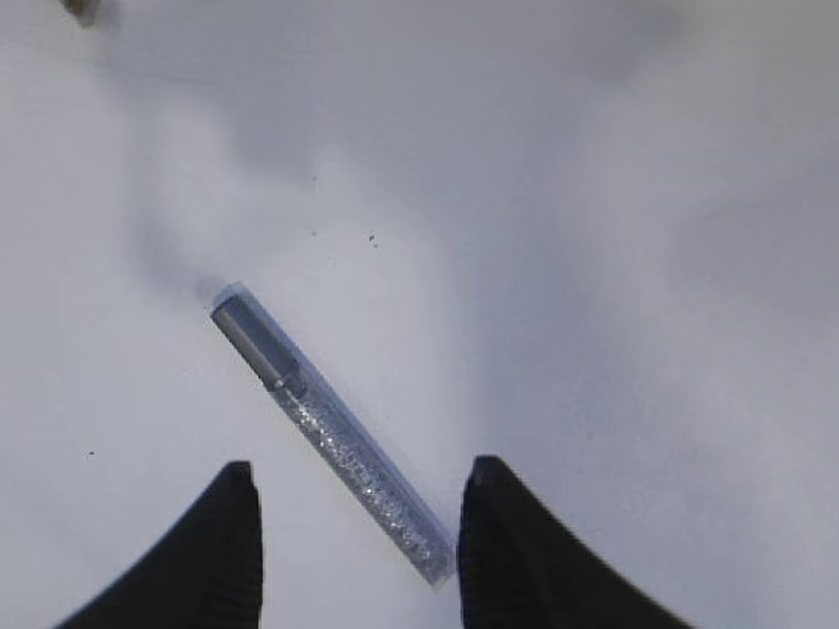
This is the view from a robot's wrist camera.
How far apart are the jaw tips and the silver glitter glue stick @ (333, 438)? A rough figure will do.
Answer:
5 in.
